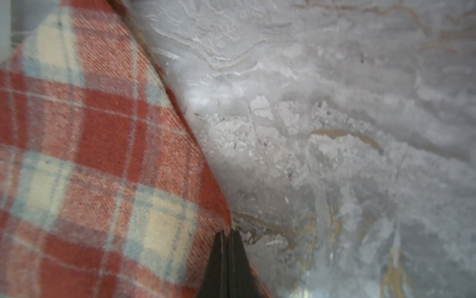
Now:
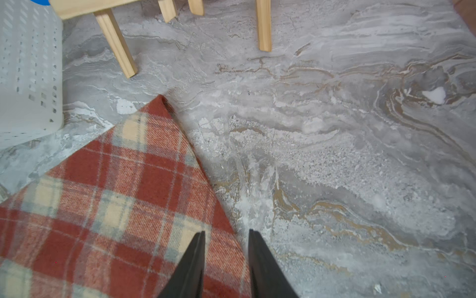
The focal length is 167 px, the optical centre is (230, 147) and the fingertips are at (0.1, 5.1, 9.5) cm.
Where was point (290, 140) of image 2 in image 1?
[440, 174]
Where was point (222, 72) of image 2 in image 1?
[310, 6]
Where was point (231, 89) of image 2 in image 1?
[325, 44]
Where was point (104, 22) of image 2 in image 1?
out of view
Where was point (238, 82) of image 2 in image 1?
[341, 33]
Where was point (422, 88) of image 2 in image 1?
out of view
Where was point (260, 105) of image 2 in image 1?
[384, 89]
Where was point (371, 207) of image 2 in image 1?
out of view
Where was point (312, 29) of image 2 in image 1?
out of view
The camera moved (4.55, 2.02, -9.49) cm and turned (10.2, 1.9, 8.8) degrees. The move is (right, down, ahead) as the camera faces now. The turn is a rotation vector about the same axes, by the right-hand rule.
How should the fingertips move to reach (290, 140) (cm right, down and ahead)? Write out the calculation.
In image 1: (440, 174)
Lens distortion: small
Corrected for the turn = (440, 174) rotated by (-10.2, -1.9, -8.8) degrees = (436, 171)
Parallax in x = 436 − 290 = 146 px
Pixels from centre = 436 − 230 = 206 px
Depth = (focal length × move right − pixels from centre × move ahead) ÷ parallax = (167 × 4.55 − 206 × (-9.49)) ÷ 146 = (759.85 − (-1954.94)) ÷ 146 = 2714.79 ÷ 146 = 18.6 cm
Right of the camera = (x − centre x) × depth ÷ focal length = (290 − 230) × 18.6 ÷ 167 = 6.7 cm
Down from the camera = (y − centre y) × depth ÷ focal length = (140 − 147) × 18.6 ÷ 167 = -0.8 cm
From the fingertips = (right, down, depth) − fingertips = (6.7, -0.8, 18.6) − (0.1, 5.1, 9.5) = (6.6, -5.9, 9.1) cm
Between the fingers? no
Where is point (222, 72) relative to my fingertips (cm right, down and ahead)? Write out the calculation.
In image 1: (310, 6)
Lens distortion: small
Corrected for the turn = (310, 6) rotated by (-10.2, -1.9, -8.8) degrees = (277, 44)
Parallax in x = 277 − 222 = 55 px
Pixels from centre = 277 − 230 = 47 px
Depth = (focal length × move right − pixels from centre × move ahead) ÷ parallax = (167 × 4.55 − 47 × (-9.49)) ÷ 55 = (759.85 − (-446.03)) ÷ 55 = 1205.88 ÷ 55 = 21.9 cm
Right of the camera ≈ -1.0 cm
Down from the camera ≈ -9.2 cm
From the fingertips = (right, down, depth) − fingertips = (-1.0, -9.2, 21.9) − (0.1, 5.1, 9.5) = (-1.1, -14.3, 12.4) cm
Between the fingers? no
